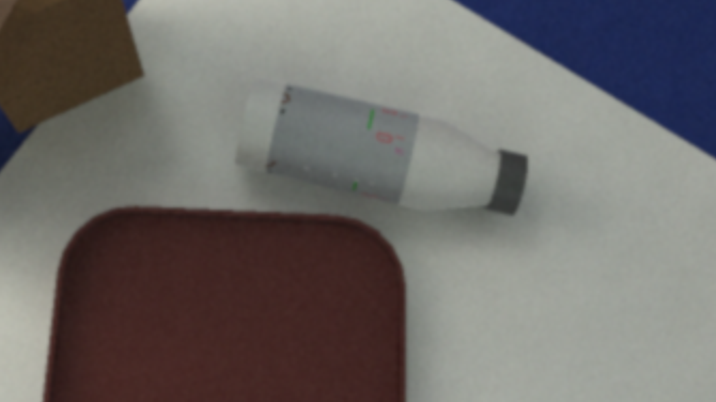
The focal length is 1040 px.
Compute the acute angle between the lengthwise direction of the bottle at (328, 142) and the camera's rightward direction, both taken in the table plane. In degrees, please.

13

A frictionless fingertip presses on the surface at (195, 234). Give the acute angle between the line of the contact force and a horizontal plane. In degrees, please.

90

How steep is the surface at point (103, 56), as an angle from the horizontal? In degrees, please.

90

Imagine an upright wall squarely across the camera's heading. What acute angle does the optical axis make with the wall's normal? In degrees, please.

74

